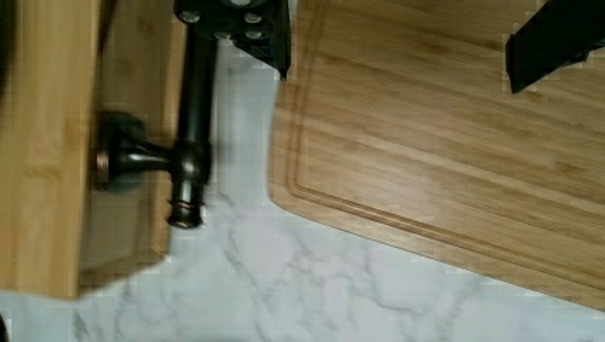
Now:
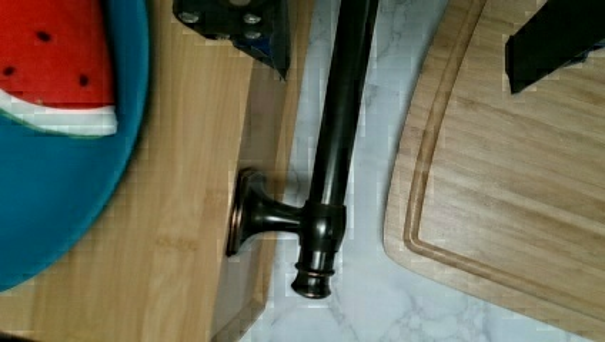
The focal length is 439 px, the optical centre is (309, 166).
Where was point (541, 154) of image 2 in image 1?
[399, 100]
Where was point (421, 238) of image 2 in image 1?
[300, 183]
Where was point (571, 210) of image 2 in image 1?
[427, 148]
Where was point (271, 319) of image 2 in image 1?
[173, 273]
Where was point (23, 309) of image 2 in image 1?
out of view
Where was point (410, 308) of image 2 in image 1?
[299, 251]
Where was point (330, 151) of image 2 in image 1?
[192, 93]
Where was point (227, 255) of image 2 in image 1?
[95, 188]
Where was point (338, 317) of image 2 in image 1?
[236, 265]
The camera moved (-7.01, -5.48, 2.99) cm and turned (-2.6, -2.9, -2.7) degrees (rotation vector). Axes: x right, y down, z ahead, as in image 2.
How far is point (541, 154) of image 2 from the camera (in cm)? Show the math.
In image 1: (399, 100)
Lens distortion: small
With the camera's turn undone = (399, 100) rotated by (2.6, 2.9, 2.7) degrees = (427, 84)
Parallax in x = 427 - 541 = -114 px
Pixels from centre = 427 - 309 = 118 px
Depth = (focal length × move right - pixels from centre × move ahead) / parallax = (439 × (-7.01) - 118 × 2.99) / (-114) = (-3077.39 - 352.82) / (-114) = -3430.21 / (-114) = 30.1 cm
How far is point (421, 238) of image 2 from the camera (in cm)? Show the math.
In image 1: (300, 183)
Lens distortion: small
With the camera's turn undone = (300, 183) rotated by (2.6, 2.9, 2.7) degrees = (322, 163)
Parallax in x = 322 - 421 = -99 px
Pixels from centre = 322 - 309 = 13 px
Depth = (focal length × move right - pixels from centre × move ahead) / parallax = (439 × (-7.01) - 13 × 2.99) / (-99) = (-3077.39 - 38.87) / (-99) = -3116.26 / (-99) = 31.5 cm
